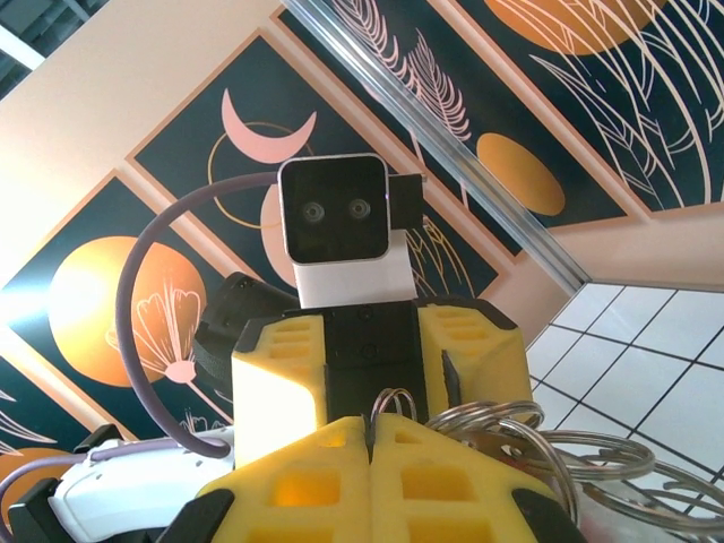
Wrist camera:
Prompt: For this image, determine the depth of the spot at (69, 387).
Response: 0.757 m from the camera.

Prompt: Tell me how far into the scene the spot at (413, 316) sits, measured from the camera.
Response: Roughly 0.174 m from the viewpoint.

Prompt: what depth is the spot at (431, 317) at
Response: The camera is 0.152 m from the spot at (431, 317).

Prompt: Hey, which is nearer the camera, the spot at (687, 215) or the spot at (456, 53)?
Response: the spot at (687, 215)

